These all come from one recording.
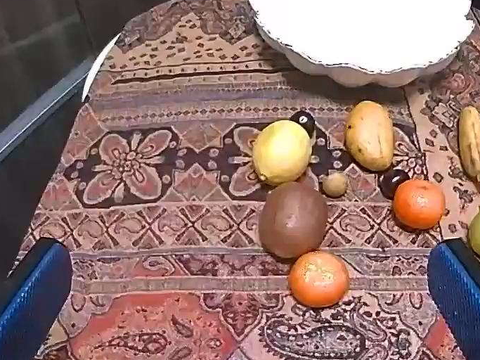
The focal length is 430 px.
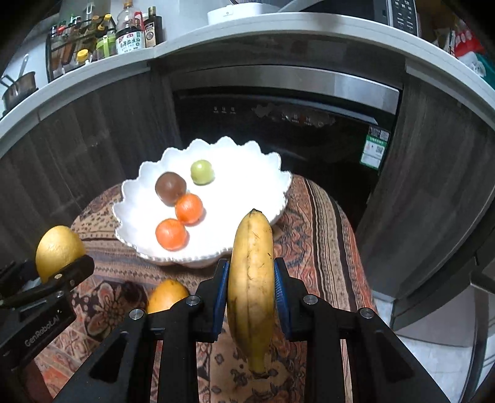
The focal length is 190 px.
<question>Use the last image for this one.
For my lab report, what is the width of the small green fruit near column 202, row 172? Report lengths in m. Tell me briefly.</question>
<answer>Around 0.045 metres, I'd say.</answer>
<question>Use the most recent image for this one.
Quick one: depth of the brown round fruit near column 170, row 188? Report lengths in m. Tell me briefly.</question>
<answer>Roughly 0.308 metres from the viewpoint.</answer>
